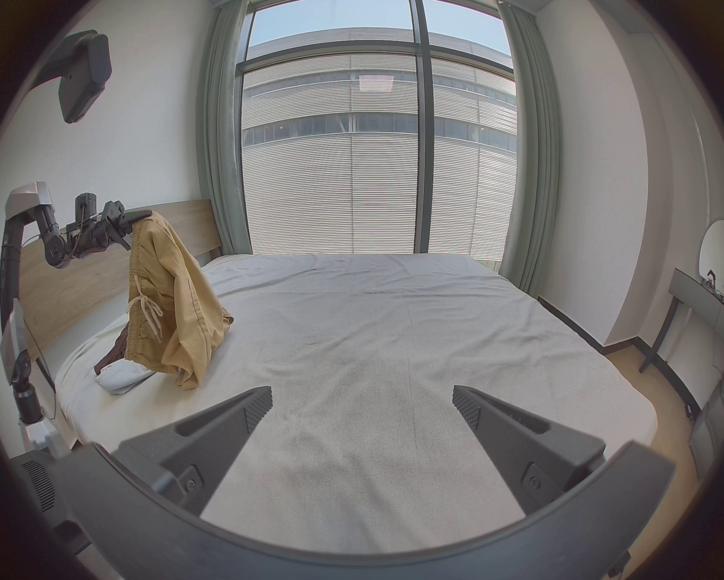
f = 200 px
The spot at pixel (391, 469) from the spot at pixel (382, 458), distance, in mm? Just the number.
22

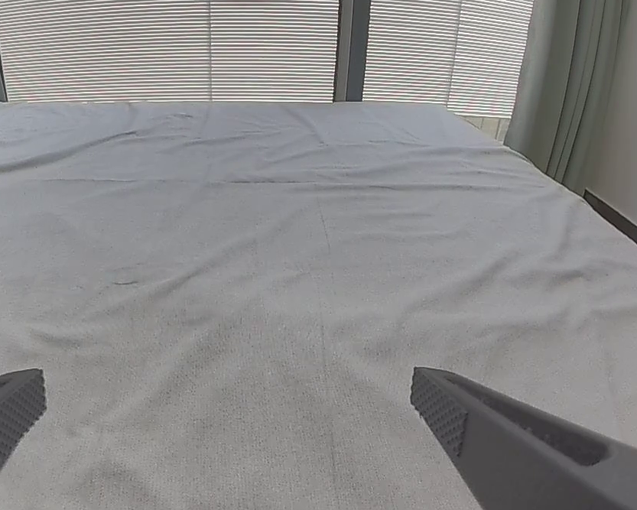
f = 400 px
The spot at pixel (225, 264) from the spot at pixel (173, 52), distance, in mm? Just the number.
1126

